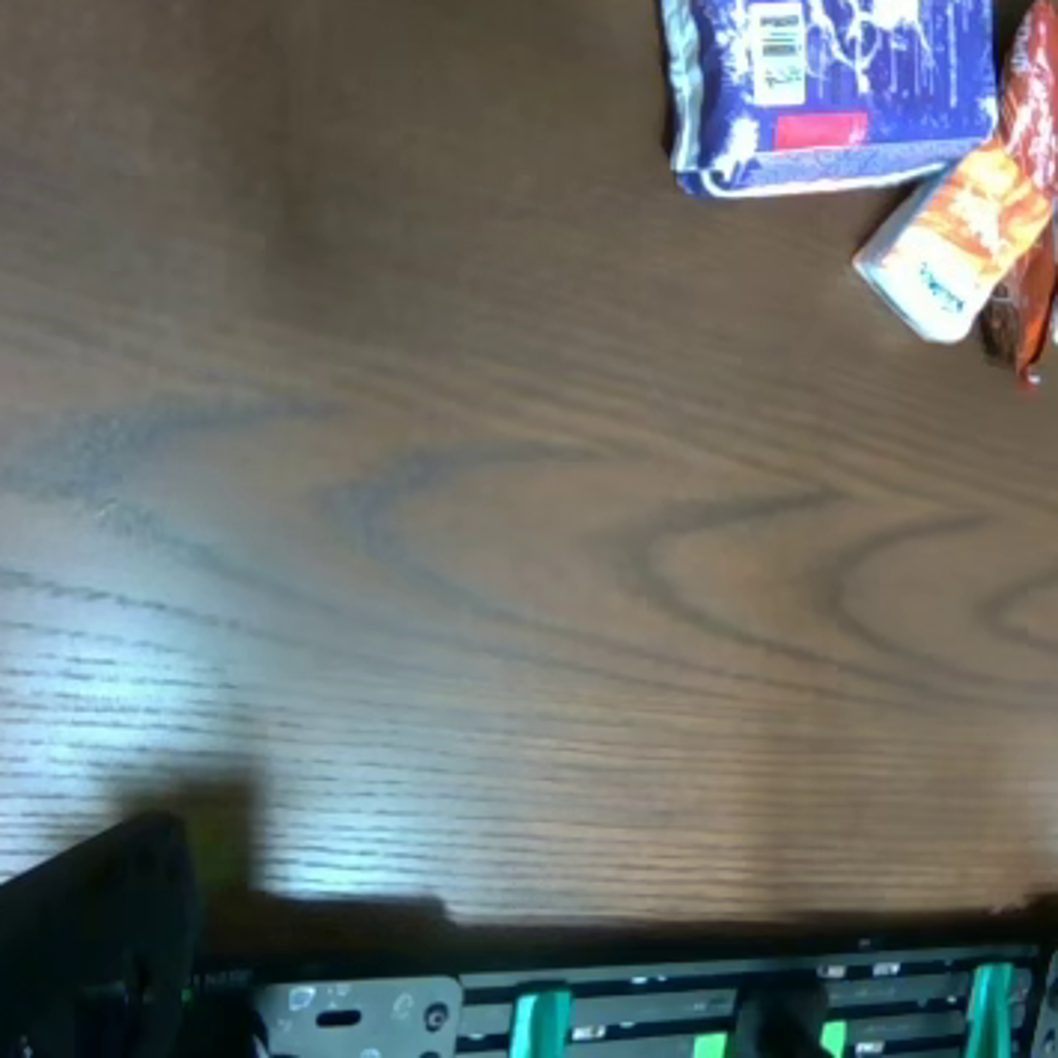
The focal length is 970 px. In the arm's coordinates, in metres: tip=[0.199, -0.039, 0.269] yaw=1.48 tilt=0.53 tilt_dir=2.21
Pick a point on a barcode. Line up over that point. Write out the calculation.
Barcode: at (776, 43)
Going straight down, the gripper lands at: (338, 535)
Gap right in the picture: about 0.144 m
Gap up in the picture: about 0.175 m
Picture right, in the arm's axes = (cos(yaw), sin(yaw)) = (cos(1.48), sin(1.48)) = (0.091, 0.996)
Picture up, in the arm's axes = (-sin(yaw), cos(yaw)) = (-0.996, 0.091)
Move = gap right * picture right + gap up * picture up = 0.144 * (0.091, 0.996) + 0.175 * (-0.996, 0.091) = (-0.161, 0.159) m
Goal = tip + move = (0.199, -0.039) + (-0.161, 0.159) = (0.038, 0.120) m
Length of the move = sqrt((-0.161)^2 + 0.159^2) = 0.226 m
Lined up to begin with (within 0.02 m)? 0.226 >= 0.02, so no
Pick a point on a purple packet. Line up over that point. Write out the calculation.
Purple packet: at (835, 78)
Going straight down, the gripper lands at: (338, 535)
Gap right in the picture: about 0.169 m
Gap up in the picture: about 0.165 m
Picture right, in the arm's axes = (cos(yaw), sin(yaw)) = (cos(1.48), sin(1.48)) = (0.091, 0.996)
Picture up, in the arm's axes = (-sin(yaw), cos(yaw)) = (-0.996, 0.091)
Move = gap right * picture right + gap up * picture up = 0.169 * (0.091, 0.996) + 0.165 * (-0.996, 0.091) = (-0.149, 0.183) m
Goal = tip + move = (0.199, -0.039) + (-0.149, 0.183) = (0.050, 0.144) m
Length of the move = sqrt((-0.149)^2 + 0.183^2) = 0.236 m
Lined up to begin with (within 0.02 m)? 0.236 >= 0.02, so no
